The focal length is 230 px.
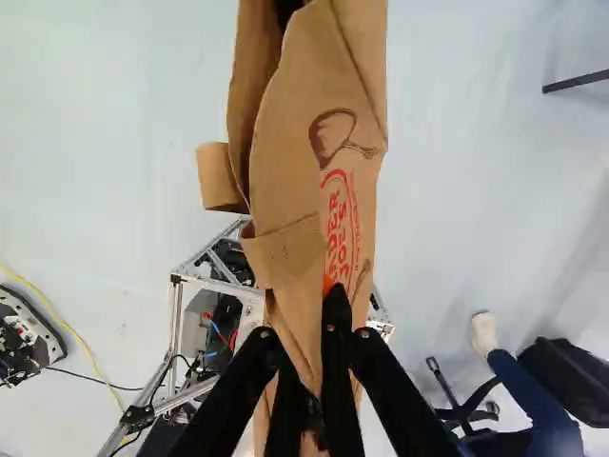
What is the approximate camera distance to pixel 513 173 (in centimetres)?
95.7

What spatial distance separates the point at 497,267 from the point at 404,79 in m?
0.963

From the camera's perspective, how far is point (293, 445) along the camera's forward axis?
3.21 inches

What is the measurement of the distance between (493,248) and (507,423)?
135.4 centimetres

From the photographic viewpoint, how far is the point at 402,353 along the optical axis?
1.323m

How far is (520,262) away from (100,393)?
268.0cm

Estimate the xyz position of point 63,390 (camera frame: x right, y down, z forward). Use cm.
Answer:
(-174.4, 106.6, 150.2)

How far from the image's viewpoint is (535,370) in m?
1.199

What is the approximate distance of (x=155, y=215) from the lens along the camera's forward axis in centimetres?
106.0

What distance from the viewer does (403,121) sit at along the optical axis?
90.1cm

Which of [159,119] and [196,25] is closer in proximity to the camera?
[196,25]

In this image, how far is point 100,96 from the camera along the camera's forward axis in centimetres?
88.8

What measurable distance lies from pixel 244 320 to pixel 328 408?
502 mm

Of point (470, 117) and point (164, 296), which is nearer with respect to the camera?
point (470, 117)

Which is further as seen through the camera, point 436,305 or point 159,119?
point 436,305

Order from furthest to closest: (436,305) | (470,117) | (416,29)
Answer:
(436,305)
(470,117)
(416,29)

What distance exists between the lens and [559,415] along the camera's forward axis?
2.534 ft

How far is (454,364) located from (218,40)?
6.436 feet

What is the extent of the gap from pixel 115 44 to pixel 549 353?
244.1 cm

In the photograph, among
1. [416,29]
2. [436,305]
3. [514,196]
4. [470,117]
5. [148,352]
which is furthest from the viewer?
[148,352]

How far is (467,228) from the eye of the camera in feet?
3.436

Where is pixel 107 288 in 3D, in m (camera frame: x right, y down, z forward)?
(-1.110, 0.275, 1.204)

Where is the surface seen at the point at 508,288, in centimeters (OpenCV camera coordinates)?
(99.4, 25.7, 115.1)
